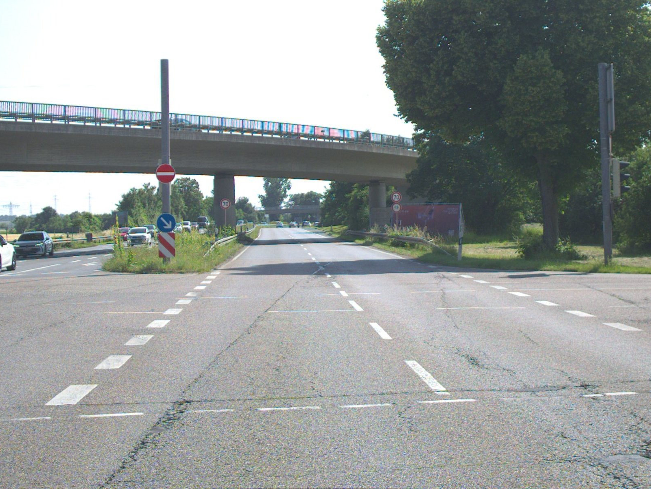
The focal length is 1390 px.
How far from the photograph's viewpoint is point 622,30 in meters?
55.2

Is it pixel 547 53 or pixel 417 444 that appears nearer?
pixel 417 444

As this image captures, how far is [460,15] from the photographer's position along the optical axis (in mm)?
51914

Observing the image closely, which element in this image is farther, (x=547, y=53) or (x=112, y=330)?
(x=547, y=53)

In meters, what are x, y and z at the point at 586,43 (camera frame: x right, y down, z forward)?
(9.30, -7.11, 49.84)

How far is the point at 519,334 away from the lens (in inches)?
743

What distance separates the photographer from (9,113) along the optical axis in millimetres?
71603

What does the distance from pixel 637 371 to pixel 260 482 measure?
702 centimetres

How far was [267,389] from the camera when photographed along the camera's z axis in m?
12.6

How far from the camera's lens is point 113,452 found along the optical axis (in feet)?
30.2

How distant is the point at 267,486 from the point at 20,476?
157 centimetres

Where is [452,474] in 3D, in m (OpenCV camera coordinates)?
(0.77, 1.38, 8.46)

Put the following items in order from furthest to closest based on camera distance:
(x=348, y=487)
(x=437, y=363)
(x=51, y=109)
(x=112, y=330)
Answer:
(x=51, y=109) → (x=112, y=330) → (x=437, y=363) → (x=348, y=487)

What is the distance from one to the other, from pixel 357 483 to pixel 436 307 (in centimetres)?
1684

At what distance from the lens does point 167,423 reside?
10.5m

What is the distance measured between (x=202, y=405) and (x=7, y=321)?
10.6 meters

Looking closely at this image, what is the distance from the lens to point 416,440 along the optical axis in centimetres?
985

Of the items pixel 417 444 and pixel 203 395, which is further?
pixel 203 395

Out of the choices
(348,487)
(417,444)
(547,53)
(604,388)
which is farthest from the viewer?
(547,53)

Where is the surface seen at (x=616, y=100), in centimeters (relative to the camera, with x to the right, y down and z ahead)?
(887, -435, 4265)

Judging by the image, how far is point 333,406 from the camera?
1173cm

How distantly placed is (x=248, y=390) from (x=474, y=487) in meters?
4.78

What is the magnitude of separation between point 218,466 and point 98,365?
6.35 meters
